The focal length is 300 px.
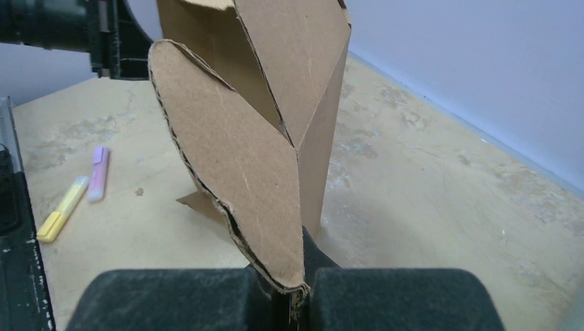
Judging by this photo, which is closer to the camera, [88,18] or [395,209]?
[88,18]

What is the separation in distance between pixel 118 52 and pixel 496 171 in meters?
0.57

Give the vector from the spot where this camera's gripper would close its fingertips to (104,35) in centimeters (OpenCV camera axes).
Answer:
(-19.9, -16.5, 15.8)

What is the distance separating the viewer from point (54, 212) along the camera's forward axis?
0.47m

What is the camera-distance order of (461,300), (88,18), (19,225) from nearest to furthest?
(461,300)
(88,18)
(19,225)

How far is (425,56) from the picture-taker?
60.4 cm

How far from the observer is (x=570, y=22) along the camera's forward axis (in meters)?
0.40

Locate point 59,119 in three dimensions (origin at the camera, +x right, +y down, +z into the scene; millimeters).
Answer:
(-506, -106, 628)

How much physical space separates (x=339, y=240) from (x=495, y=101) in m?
0.38

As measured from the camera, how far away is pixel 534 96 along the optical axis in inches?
18.89

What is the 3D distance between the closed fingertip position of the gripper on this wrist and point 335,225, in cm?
31.1

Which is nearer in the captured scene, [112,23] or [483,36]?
[112,23]

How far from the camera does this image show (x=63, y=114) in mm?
636

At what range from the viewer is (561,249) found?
16.16 inches

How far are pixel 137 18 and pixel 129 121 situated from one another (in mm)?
286

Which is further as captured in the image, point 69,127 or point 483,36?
point 69,127

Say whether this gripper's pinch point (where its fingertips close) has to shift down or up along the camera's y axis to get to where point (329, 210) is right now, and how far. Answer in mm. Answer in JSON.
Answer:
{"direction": "down", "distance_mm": 37}

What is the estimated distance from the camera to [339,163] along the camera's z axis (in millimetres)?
521

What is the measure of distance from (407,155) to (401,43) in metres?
0.27

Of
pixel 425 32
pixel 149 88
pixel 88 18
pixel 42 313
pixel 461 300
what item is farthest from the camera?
pixel 149 88

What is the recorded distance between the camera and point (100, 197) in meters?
0.49

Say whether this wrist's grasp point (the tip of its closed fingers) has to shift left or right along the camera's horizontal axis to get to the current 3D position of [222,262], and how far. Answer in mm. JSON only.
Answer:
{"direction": "left", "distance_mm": 104}

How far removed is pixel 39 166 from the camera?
546 millimetres

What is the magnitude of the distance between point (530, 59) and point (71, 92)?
916 mm

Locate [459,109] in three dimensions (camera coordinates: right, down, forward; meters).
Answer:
(0.324, -0.119, 0.593)

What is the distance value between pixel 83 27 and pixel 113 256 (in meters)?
0.31

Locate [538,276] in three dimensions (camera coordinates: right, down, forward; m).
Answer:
(0.318, 0.140, 0.389)
